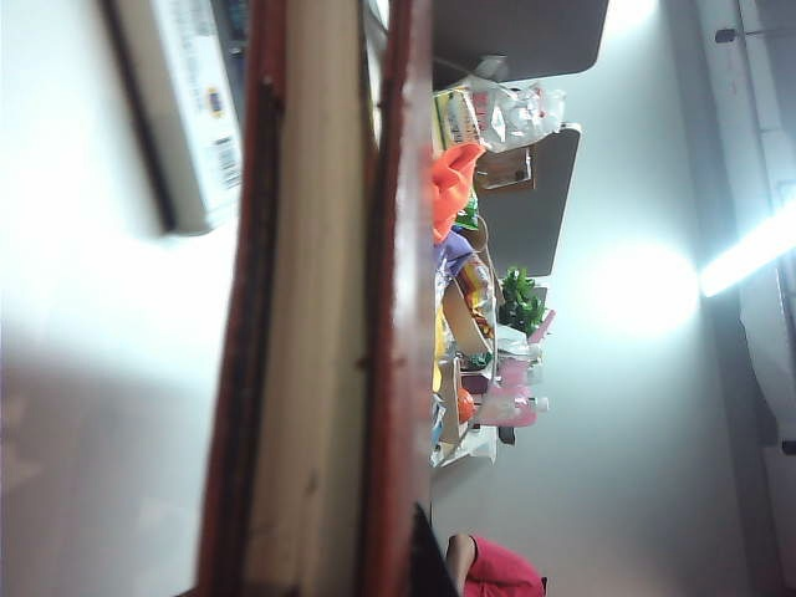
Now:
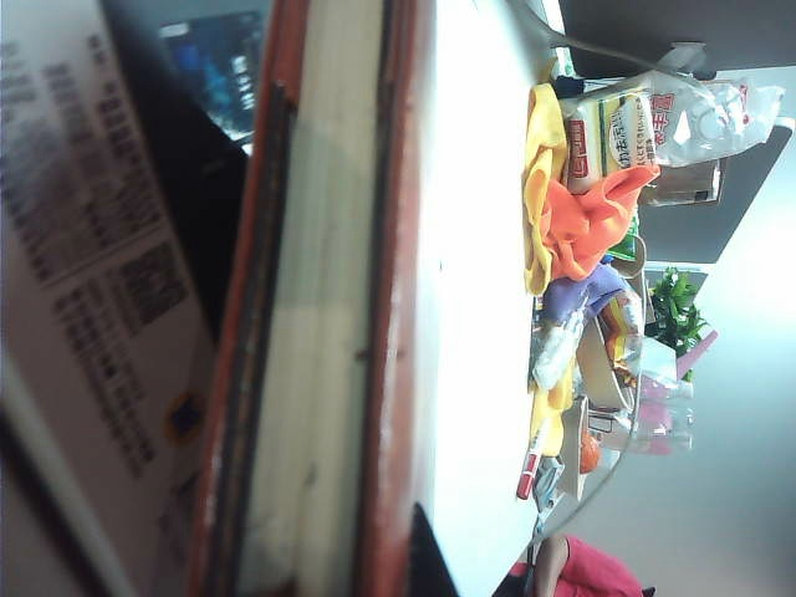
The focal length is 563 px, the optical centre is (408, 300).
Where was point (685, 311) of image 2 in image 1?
[529, 300]
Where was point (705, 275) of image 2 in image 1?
[545, 288]
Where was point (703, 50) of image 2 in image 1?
[505, 62]
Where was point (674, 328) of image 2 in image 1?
[522, 316]
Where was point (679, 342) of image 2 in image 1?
[528, 327]
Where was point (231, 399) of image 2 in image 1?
on the gripper
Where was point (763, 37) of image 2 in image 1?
[543, 50]
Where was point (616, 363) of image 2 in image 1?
[474, 311]
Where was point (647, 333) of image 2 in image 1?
[501, 320]
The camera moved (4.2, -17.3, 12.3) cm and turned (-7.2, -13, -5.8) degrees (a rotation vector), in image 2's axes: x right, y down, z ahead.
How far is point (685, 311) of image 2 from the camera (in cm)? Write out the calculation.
In image 1: (529, 300)
Lens distortion: small
Without the rotation = (529, 300) rotated by (7.2, 13, 5.8) degrees = (676, 246)
Shift in y = 246 - 311 = -65 px
Pixels from centre = 246 - 300 = -54 px
Depth = (focal length * move down - pixels from centre * move ahead) / shift = (563 * (-17.3) - (-54) * 12.3) / (-65) = (-9739.9 - (-664.2)) / (-65) = -9075.7 / (-65) = 139.6 cm
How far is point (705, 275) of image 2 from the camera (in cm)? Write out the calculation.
In image 1: (545, 288)
Lens distortion: small
Without the rotation = (545, 288) rotated by (7.2, 13, 5.8) degrees = (697, 235)
Shift in y = 235 - 275 = -40 px
Pixels from centre = 235 - 300 = -65 px
Depth = (focal length * move down - pixels from centre * move ahead) / shift = (563 * (-17.3) - (-65) * 12.3) / (-40) = (-9739.9 - (-799.5)) / (-40) = -8940.4 / (-40) = 223.5 cm
